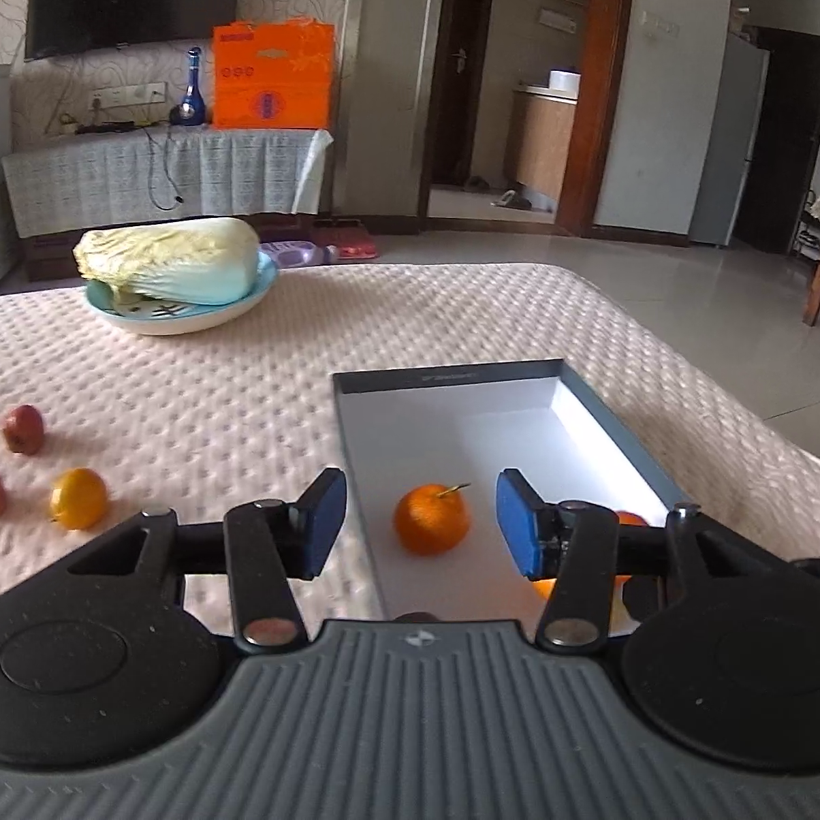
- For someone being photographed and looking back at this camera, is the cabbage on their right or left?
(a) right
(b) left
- a
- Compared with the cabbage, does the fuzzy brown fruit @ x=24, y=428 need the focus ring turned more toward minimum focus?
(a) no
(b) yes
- b
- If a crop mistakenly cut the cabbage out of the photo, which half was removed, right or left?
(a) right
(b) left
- b
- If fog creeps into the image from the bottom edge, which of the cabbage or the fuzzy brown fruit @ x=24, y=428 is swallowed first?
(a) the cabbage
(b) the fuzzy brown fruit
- b
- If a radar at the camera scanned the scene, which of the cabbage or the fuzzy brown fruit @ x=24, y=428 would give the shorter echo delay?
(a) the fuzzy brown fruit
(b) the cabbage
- a
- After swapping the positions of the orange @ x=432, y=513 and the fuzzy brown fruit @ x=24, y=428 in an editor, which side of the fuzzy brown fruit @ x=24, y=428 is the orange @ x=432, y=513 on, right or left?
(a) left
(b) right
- a
